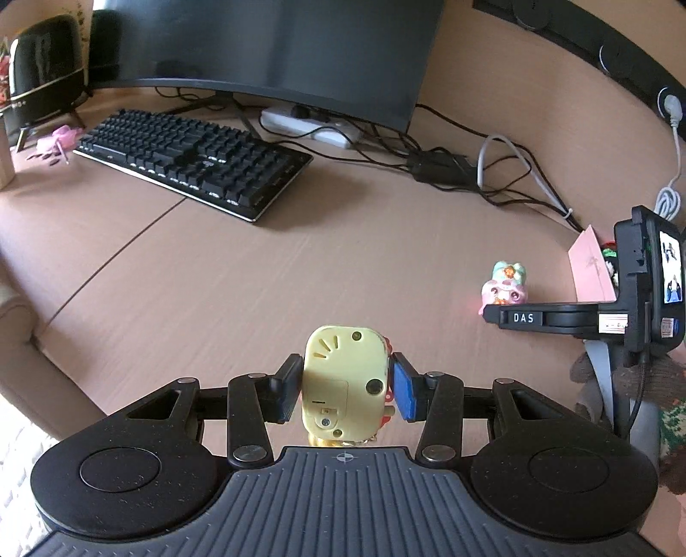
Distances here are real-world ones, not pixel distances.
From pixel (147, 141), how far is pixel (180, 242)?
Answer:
21.8 cm
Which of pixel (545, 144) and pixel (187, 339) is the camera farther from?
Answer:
pixel (545, 144)
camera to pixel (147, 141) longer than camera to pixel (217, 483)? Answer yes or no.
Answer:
yes
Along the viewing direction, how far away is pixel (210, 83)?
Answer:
41.8 cm
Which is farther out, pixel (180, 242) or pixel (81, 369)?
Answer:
pixel (180, 242)
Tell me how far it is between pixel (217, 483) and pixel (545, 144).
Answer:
58.9 cm
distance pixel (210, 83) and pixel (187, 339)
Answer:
43.0 cm
